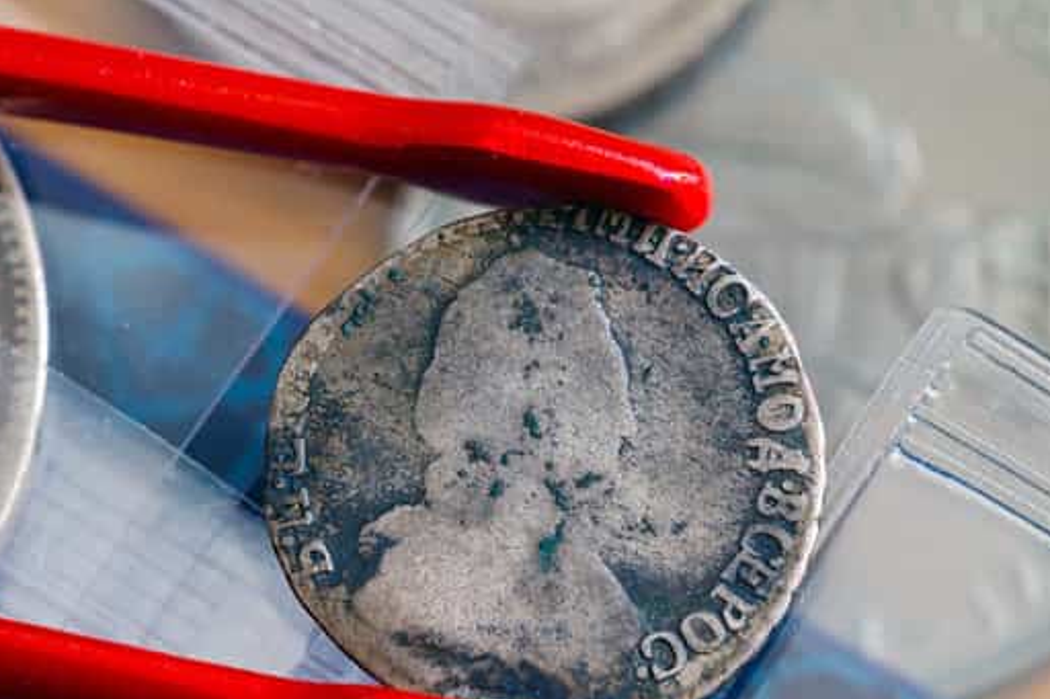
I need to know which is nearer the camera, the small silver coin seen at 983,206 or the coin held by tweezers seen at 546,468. The coin held by tweezers
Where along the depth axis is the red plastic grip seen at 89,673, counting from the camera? Roughly 11.1 cm
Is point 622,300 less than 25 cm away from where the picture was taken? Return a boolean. True
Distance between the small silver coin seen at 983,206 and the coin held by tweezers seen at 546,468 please Roughly 4.0 cm
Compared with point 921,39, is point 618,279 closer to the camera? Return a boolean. True
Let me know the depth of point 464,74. Roughly 12.4 cm
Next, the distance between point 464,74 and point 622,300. Roughly 1.5 cm
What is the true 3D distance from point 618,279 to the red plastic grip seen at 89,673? Roughly 2.2 cm
